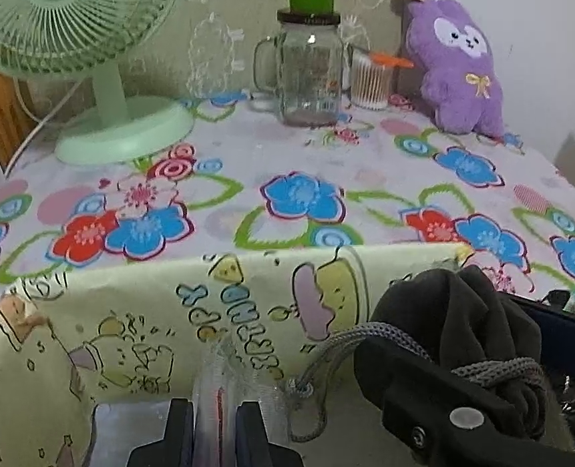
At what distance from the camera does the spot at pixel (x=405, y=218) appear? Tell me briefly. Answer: Looks like 35.0 centimeters.
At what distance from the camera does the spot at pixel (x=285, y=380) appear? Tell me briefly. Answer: Looks like 17.9 centimeters.
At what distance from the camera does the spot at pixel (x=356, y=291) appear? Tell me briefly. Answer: Looks like 16.6 centimeters.
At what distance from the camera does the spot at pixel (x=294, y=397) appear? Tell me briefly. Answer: Looks like 16.9 centimeters.
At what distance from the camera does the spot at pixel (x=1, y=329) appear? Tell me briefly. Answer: Looks like 11.8 centimeters.
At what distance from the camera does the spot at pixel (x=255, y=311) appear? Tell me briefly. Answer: Looks like 16.0 centimeters.
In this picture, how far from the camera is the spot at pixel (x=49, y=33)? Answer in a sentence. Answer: The spot at pixel (x=49, y=33) sits about 28.2 centimeters away.
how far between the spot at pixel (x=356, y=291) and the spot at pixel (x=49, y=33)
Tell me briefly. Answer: Looks like 32.3 centimeters.
